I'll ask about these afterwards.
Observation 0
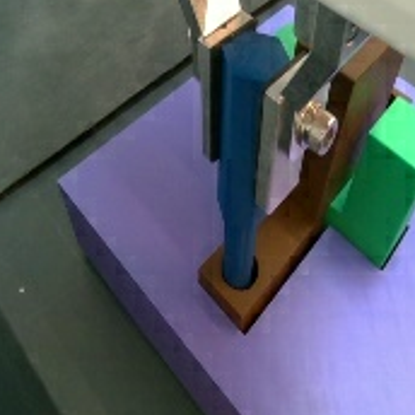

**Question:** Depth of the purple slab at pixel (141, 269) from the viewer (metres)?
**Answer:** 0.202 m

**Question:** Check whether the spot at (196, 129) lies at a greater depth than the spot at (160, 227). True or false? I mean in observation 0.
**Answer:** true

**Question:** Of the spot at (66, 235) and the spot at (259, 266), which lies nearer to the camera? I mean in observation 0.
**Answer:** the spot at (259, 266)

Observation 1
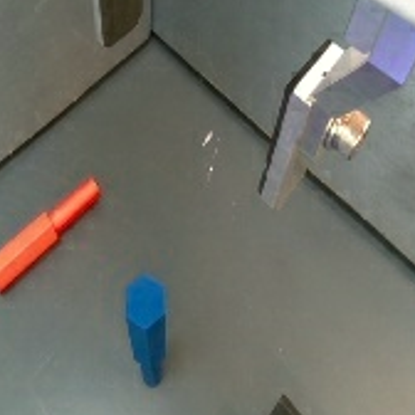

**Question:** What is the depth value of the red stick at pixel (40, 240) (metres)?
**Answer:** 0.298 m

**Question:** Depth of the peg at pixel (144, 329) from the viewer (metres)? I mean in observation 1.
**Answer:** 0.193 m

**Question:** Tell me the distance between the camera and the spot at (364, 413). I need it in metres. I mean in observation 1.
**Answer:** 0.286 m

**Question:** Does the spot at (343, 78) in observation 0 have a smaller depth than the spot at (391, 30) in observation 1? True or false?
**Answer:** false

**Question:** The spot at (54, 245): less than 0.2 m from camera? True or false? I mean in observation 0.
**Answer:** false

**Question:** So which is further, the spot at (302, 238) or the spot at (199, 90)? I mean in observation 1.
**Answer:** the spot at (199, 90)

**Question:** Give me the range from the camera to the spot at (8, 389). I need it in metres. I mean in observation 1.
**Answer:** 0.266 m

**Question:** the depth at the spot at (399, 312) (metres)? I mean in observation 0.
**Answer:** 0.188 m

